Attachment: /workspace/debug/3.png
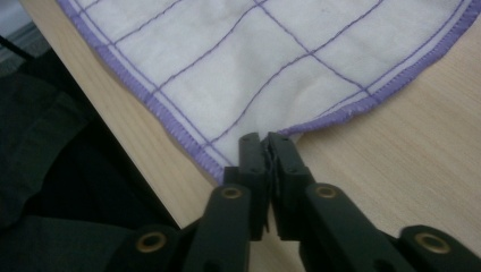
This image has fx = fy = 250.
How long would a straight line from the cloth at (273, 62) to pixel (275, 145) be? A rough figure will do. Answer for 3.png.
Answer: 7cm.
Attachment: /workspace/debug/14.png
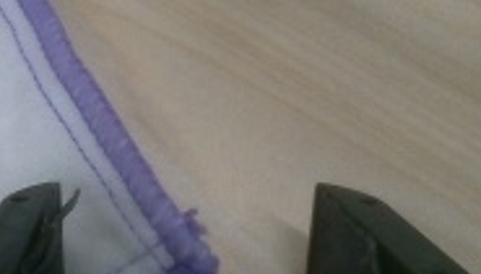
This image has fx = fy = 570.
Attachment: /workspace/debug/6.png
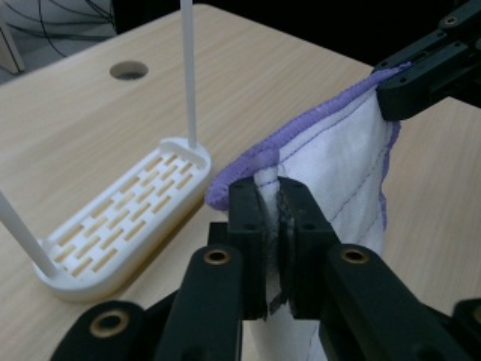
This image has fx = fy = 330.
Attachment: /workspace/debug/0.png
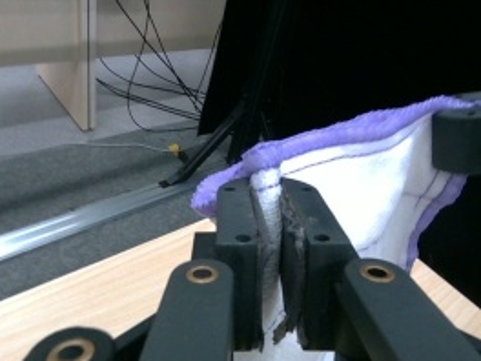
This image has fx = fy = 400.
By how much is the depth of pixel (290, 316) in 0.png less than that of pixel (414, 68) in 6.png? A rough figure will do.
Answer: 7cm.
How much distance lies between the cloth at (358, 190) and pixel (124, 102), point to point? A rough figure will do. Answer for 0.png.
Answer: 191cm.
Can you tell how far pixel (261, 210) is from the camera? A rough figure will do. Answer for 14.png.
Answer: 12cm.
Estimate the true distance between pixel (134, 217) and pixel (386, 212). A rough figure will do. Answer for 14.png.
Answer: 5cm.
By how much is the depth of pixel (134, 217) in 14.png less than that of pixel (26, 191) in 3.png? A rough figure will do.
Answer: 10cm.
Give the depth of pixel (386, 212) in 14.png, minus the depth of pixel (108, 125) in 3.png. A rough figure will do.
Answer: -4cm.
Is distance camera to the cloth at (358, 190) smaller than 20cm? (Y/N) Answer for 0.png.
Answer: Y.
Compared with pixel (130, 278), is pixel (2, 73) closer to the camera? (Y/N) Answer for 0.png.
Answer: N.
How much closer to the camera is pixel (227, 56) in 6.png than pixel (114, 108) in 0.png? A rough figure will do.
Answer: 137cm.
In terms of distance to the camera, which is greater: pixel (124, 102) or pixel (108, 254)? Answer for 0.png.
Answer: Pixel (124, 102).
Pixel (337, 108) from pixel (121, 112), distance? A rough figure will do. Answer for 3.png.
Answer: 11cm.
